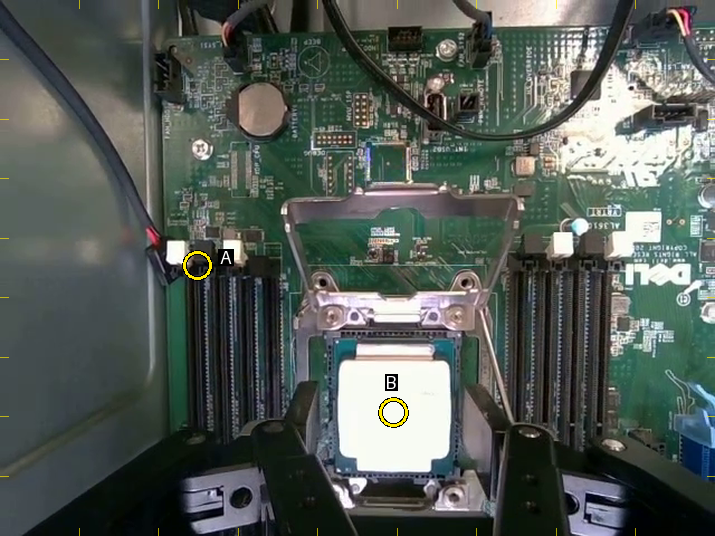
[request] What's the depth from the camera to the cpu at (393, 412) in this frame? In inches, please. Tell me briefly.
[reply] Somewhere near 6.6 inches.
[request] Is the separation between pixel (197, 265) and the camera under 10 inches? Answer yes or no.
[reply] yes
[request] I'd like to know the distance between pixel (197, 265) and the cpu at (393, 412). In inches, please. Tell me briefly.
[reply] Straight line: 3.6 inches.
